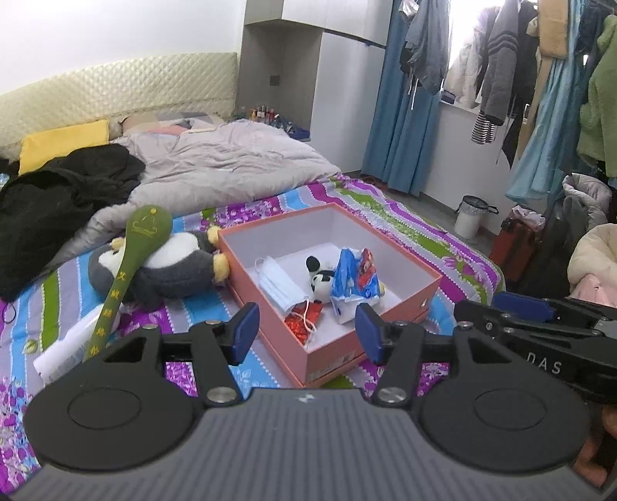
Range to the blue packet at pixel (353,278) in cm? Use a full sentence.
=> The camera sees the blue packet at pixel (353,278) at a depth of 56 centimetres.
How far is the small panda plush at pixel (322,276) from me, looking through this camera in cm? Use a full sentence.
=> The distance from the camera to the small panda plush at pixel (322,276) comes out to 58 centimetres.
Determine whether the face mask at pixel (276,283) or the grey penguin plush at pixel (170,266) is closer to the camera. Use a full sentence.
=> The face mask at pixel (276,283) and the grey penguin plush at pixel (170,266) differ in depth, and the closer of them is the grey penguin plush.
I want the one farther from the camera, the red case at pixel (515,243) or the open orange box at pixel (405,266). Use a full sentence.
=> Of the pair the red case at pixel (515,243) and the open orange box at pixel (405,266), the one farther out is the red case.
